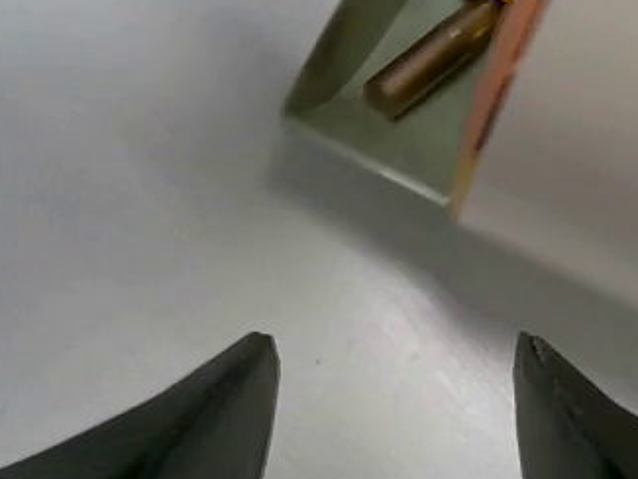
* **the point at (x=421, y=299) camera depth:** 37.7 cm
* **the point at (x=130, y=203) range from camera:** 40.8 cm
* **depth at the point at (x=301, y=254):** 39.0 cm
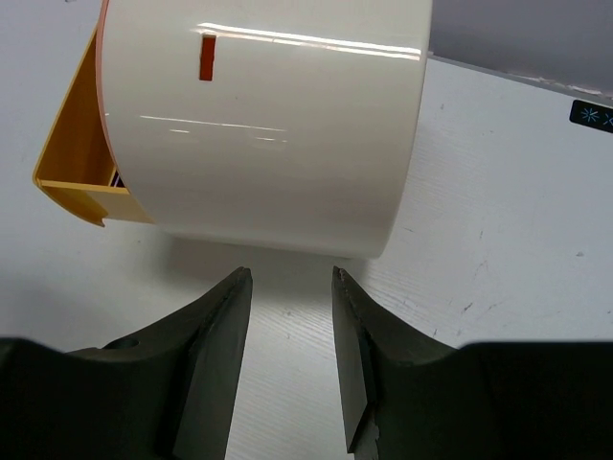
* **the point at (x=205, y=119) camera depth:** 19.6 cm
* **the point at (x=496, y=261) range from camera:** 38.1 cm
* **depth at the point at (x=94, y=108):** 30.3 cm
